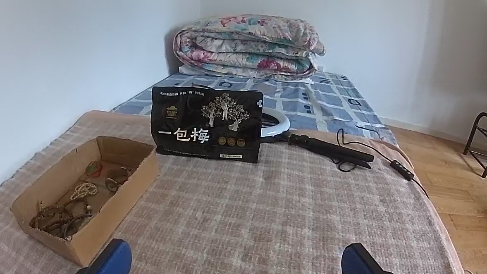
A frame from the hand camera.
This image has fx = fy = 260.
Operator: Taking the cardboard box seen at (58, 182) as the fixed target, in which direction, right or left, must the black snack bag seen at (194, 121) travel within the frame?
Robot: Left.
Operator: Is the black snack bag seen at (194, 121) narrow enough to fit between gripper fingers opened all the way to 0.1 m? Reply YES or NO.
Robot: NO.
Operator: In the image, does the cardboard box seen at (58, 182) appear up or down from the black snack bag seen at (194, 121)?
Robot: Down.
